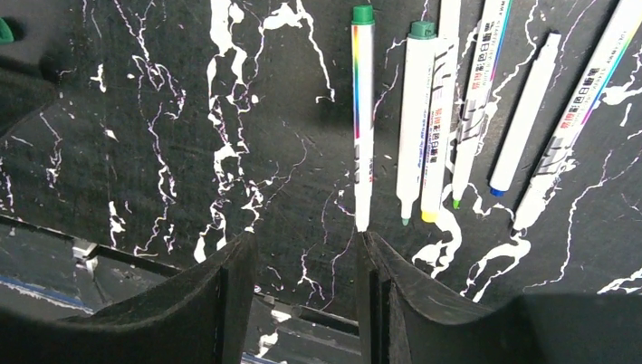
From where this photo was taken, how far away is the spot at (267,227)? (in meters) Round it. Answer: about 0.26 meters
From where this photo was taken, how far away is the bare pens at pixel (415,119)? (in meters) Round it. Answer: about 0.20 meters
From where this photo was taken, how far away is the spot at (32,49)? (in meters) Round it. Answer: about 0.22 meters
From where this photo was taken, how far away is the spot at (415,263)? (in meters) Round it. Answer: about 0.25 meters
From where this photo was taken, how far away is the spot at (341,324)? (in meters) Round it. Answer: about 0.30 meters
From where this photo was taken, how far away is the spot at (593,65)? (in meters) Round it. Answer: about 0.17 meters
